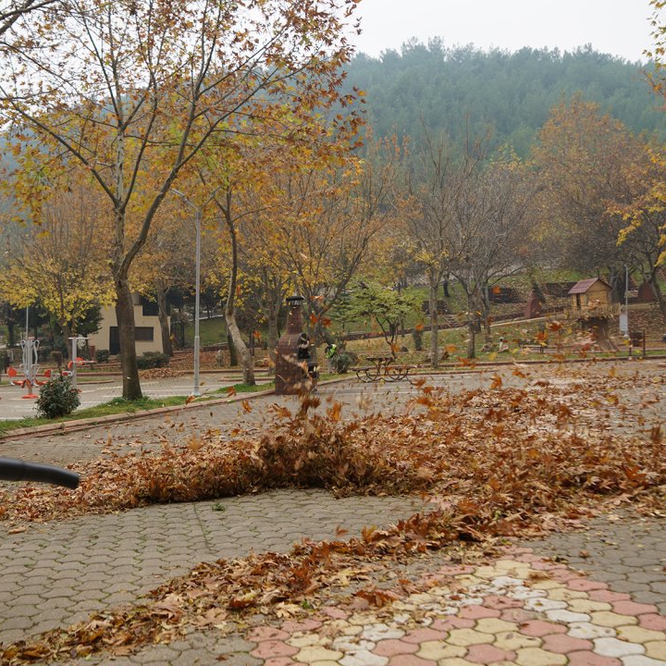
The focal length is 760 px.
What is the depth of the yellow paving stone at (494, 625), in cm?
358.8
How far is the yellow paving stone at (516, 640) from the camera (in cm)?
340.8
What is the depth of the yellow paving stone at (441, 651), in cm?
333.8
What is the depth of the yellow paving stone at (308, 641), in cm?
353.1
